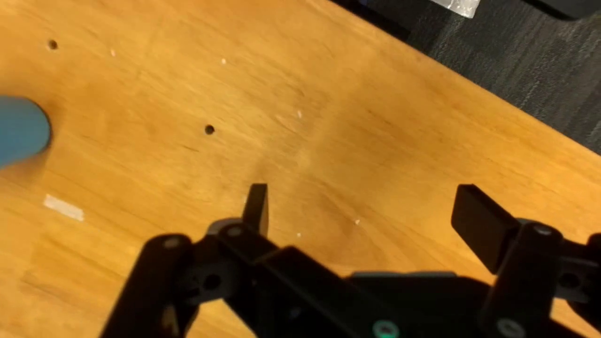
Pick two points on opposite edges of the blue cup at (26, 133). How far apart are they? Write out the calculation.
Real span ≈ 5.5 cm
Endpoints: (26, 98), (26, 159)
Span in the image = 159 − 98 = 61 px
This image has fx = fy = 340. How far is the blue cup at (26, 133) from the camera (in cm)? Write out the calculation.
Distance from the camera = focal length × real span ÷ span in the image = 340 × 5.5 ÷ 61 = 30.7 cm
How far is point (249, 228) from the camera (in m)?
0.115
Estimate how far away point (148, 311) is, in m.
0.080
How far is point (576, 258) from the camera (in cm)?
11.1
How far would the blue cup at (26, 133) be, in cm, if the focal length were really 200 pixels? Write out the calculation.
Distance from the camera = focal length × real span ÷ span in the image = 200 × 5.5 ÷ 61 = 18.0 cm
